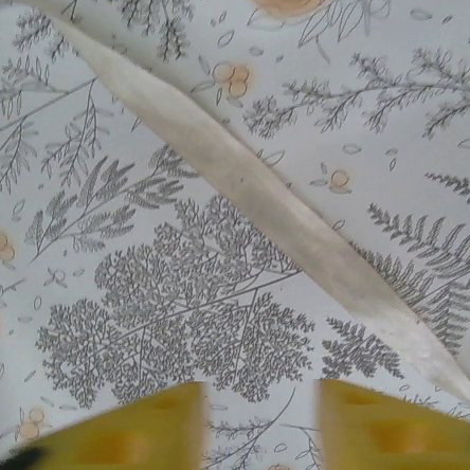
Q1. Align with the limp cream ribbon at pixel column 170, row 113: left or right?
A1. Left.

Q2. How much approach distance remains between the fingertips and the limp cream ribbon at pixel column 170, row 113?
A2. 13.1 centimeters.

